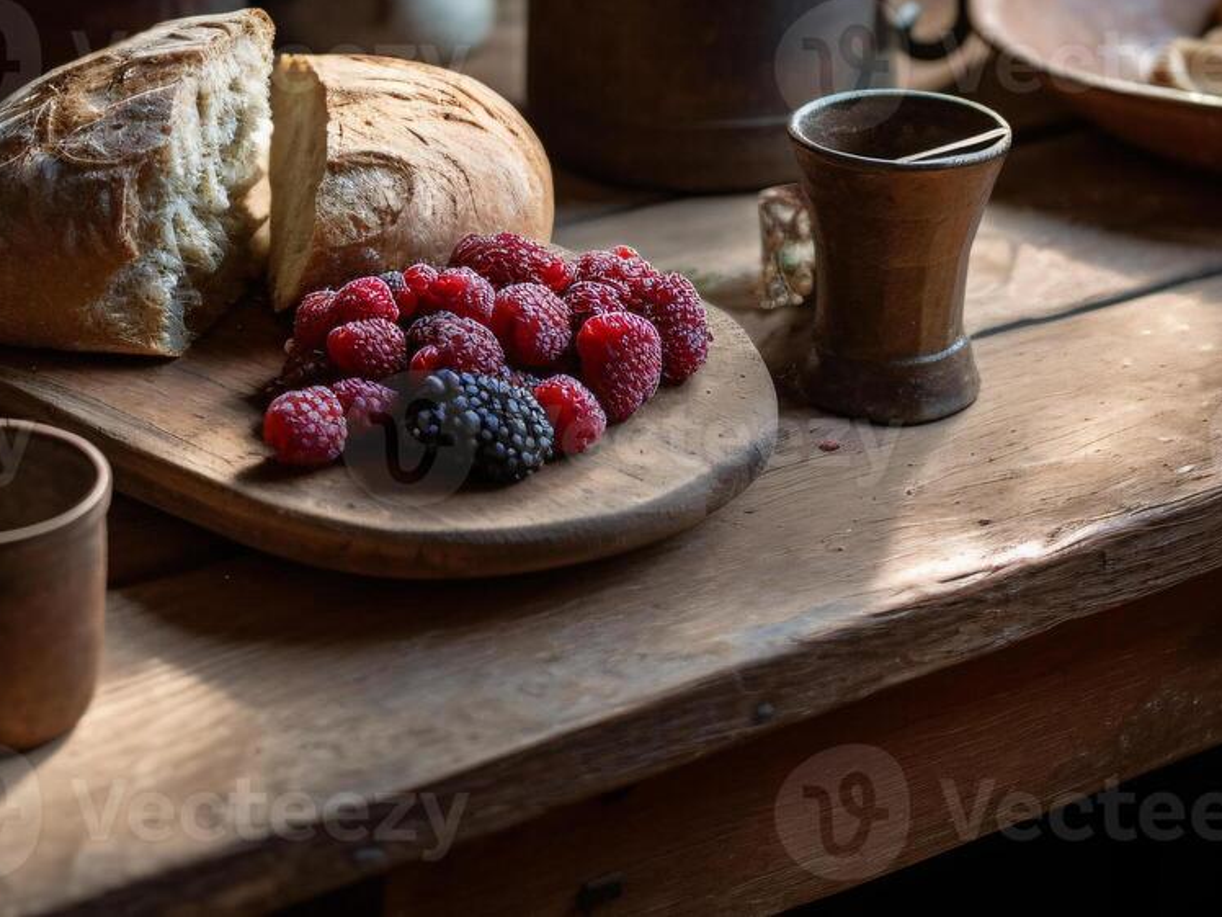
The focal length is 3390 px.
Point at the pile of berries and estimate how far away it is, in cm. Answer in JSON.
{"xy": [486, 357], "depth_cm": 113.6}
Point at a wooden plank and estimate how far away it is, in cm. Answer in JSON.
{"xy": [335, 505], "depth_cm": 110.3}
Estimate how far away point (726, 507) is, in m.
1.160
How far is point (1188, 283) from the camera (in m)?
1.337
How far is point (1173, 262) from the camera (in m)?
1.354
